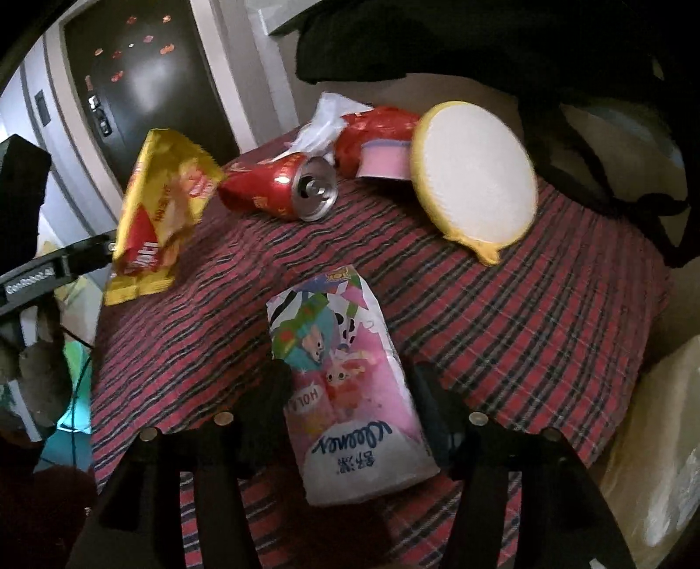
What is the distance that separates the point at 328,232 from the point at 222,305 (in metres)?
0.099

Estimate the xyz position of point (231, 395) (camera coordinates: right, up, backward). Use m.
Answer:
(-0.067, -0.057, -0.137)

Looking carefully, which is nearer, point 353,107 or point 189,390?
point 189,390

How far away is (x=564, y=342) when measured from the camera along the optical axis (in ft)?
0.378

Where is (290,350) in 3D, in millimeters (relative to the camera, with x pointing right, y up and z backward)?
(-26, -24, -118)

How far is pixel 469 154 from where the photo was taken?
142mm

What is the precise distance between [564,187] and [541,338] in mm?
193

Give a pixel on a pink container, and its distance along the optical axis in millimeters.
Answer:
(385, 161), 173 millimeters

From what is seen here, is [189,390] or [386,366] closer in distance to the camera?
[386,366]

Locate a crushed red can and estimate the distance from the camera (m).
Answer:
[285, 187], 0.181 m

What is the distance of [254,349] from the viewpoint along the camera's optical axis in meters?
0.154

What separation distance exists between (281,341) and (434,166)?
0.131 metres

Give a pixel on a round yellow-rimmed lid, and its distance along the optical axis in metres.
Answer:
[473,174], 0.145 metres

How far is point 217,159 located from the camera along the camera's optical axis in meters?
1.809

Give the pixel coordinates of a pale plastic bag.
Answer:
[656, 437]

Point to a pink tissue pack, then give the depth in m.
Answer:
[350,385], 0.102 m

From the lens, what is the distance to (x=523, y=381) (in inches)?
4.34

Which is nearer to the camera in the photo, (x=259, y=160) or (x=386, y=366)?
(x=386, y=366)

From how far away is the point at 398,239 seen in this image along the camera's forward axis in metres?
0.190

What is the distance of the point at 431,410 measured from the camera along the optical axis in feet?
0.280

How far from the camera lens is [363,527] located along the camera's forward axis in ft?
0.277

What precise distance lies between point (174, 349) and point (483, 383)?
200 mm
